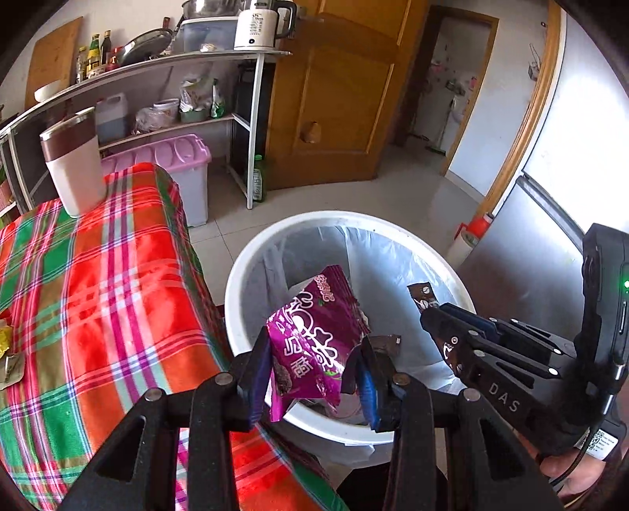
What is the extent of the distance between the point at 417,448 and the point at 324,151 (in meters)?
1.338

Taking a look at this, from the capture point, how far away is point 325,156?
121.5 centimetres

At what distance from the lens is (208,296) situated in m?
0.272

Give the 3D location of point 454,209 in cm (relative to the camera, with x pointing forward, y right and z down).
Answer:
(159.2, 110.3, -46.8)

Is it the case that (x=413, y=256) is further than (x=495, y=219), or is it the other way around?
(x=495, y=219)

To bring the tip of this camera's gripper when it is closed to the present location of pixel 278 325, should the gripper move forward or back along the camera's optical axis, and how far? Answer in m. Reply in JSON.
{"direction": "back", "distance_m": 0.036}

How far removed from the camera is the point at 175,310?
0.533 feet

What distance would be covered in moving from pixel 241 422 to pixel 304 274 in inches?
9.80

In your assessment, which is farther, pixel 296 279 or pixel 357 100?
pixel 357 100

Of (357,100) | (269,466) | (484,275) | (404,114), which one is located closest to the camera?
(269,466)

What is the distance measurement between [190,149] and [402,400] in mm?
1013

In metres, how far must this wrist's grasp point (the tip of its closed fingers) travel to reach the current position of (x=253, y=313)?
0.094

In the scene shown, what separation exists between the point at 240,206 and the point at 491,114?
2260 millimetres

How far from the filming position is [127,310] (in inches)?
5.97

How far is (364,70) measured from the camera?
886mm

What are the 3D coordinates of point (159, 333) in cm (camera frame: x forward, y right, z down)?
(14.7, -11.0, 4.6)

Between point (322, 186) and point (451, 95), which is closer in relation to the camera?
point (322, 186)

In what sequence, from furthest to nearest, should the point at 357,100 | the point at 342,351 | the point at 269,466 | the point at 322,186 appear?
the point at 322,186
the point at 357,100
the point at 269,466
the point at 342,351

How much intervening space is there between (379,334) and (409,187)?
162.6 cm

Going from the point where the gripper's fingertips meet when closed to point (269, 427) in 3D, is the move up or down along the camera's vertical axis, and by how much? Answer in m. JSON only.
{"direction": "down", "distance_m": 0.079}

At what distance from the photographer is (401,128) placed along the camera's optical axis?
228.3 centimetres

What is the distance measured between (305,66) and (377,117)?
1.810ft

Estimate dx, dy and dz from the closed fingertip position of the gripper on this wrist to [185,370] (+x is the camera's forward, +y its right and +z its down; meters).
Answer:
(0.006, -0.083, 0.032)

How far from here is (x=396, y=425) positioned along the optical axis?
6.3 centimetres

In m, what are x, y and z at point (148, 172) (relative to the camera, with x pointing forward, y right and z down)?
(0.296, -0.257, -0.154)

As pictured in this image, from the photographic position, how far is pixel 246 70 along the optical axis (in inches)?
33.16

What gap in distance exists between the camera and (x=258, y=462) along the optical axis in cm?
10.9
